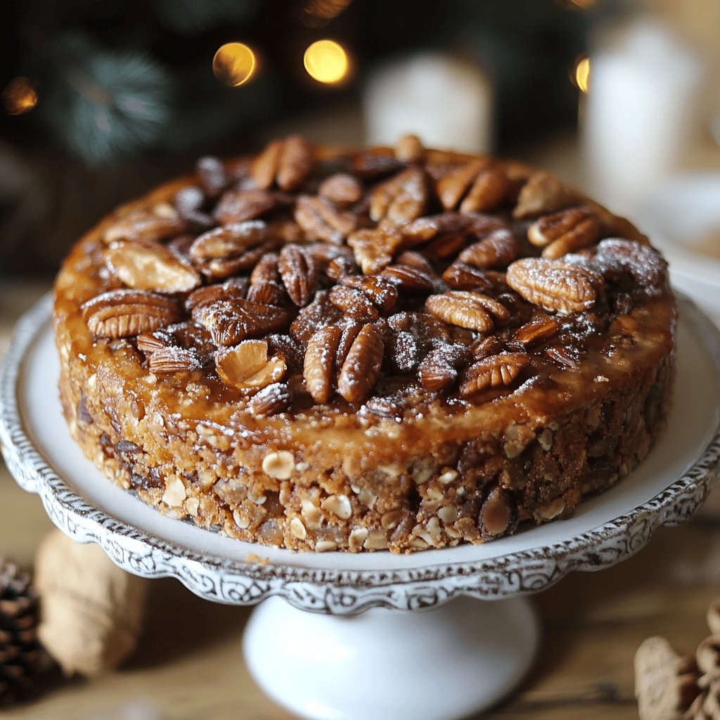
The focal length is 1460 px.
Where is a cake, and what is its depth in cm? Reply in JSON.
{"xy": [365, 347], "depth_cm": 42.7}
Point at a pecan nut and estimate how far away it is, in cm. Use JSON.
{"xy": [129, 313], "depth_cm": 45.6}
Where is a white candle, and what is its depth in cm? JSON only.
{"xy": [636, 114], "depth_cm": 81.0}
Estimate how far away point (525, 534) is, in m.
0.429
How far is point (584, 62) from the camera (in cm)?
85.2
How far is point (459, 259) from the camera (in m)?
0.476
